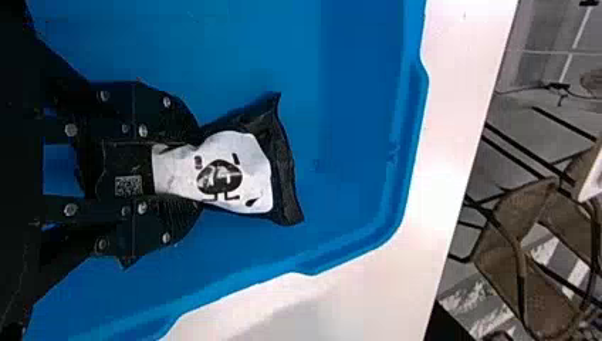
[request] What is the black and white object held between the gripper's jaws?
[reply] A small packet
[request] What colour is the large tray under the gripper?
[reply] The tray is blue.
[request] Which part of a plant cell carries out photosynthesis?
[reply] The chloroplast
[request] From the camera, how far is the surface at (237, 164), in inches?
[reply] Roughly 7.0 in
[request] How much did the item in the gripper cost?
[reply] I can't tell its price from the photo.
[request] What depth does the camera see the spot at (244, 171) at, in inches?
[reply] Roughly 7.1 in
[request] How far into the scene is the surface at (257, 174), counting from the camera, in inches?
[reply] Roughly 7.3 in
